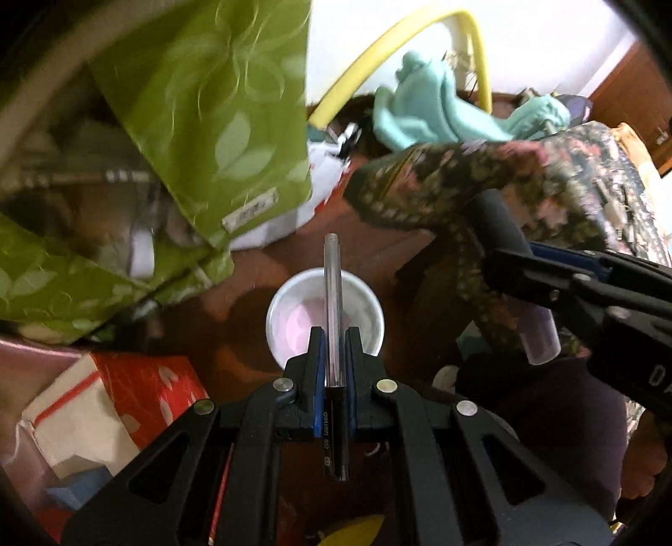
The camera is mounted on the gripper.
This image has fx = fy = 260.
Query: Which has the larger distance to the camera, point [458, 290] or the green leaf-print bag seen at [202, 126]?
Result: point [458, 290]
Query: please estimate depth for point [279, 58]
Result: about 4.5 inches
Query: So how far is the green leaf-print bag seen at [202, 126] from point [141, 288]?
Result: about 8.2 inches
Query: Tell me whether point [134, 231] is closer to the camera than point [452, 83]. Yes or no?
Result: yes
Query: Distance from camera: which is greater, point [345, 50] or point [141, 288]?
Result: point [345, 50]
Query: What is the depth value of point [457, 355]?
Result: about 23.7 inches
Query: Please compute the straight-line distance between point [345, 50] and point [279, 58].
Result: about 25.0 inches
